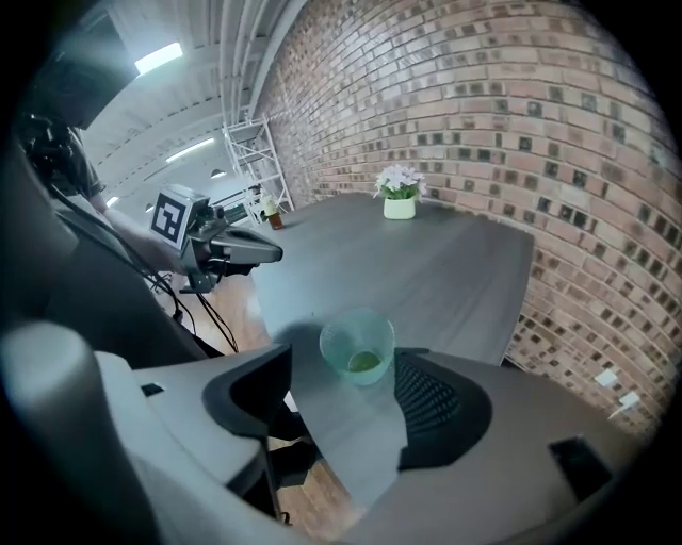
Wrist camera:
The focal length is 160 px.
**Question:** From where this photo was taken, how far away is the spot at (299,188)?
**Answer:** I'd say 190.6 cm.

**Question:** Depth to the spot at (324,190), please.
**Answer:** The depth is 140.7 cm.

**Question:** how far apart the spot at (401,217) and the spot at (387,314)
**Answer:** I'd say 43.1 cm.

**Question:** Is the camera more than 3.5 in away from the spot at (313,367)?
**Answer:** Yes.

